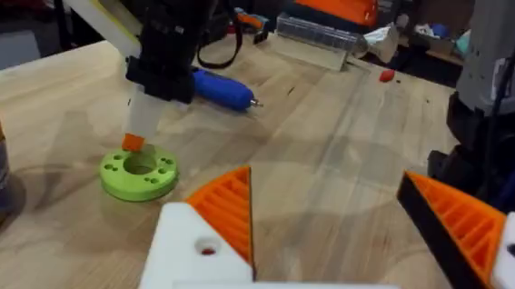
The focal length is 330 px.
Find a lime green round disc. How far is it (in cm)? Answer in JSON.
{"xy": [138, 174], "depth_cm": 40.8}
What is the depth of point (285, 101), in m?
0.640
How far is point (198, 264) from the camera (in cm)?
12.3
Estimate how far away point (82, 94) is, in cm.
54.0
